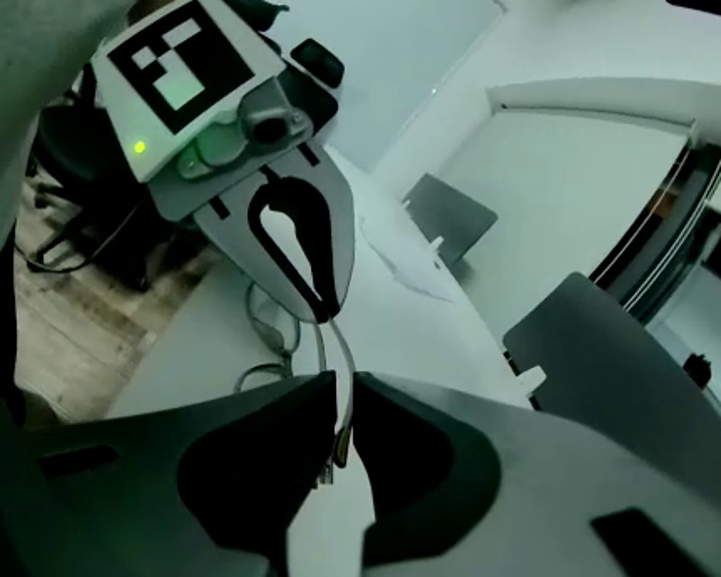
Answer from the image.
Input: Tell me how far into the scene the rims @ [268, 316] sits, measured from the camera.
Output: 18 cm
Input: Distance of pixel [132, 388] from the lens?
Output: 9 cm
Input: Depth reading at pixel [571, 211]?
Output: 76 cm
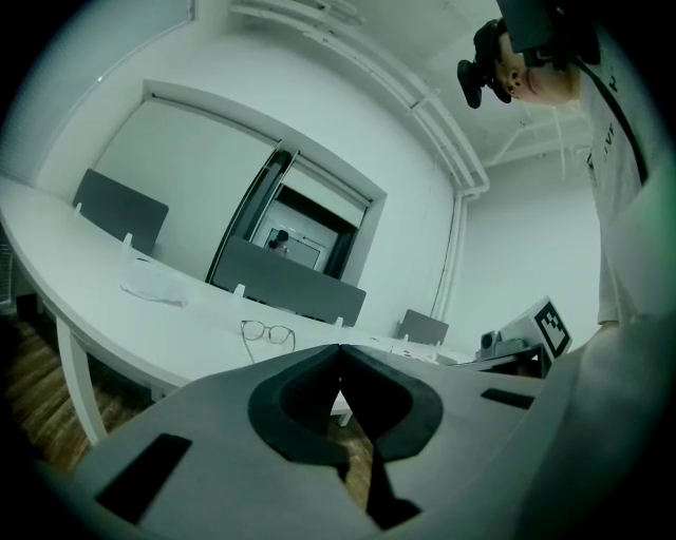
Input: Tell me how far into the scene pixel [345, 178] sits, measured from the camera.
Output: 118 cm
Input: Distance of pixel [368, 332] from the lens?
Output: 106 cm
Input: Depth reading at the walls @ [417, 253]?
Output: 142 cm
